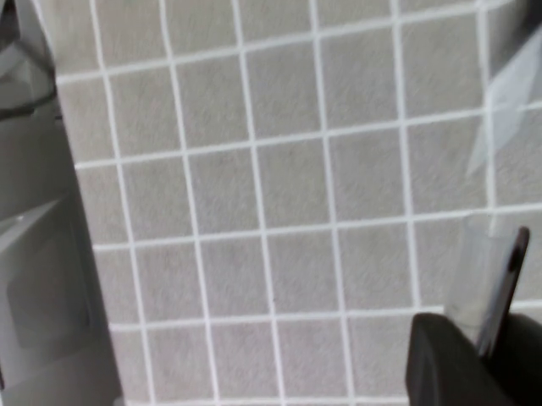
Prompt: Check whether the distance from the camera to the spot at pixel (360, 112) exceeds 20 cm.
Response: yes

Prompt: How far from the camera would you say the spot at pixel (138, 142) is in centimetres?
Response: 27.3 cm, roughly.

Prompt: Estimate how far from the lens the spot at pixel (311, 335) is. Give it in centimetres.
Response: It's about 27.3 cm away.

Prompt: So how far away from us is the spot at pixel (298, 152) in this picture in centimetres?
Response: Estimated at 25.8 cm.

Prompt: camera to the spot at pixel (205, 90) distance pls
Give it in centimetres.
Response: I'd say 26.1 cm.

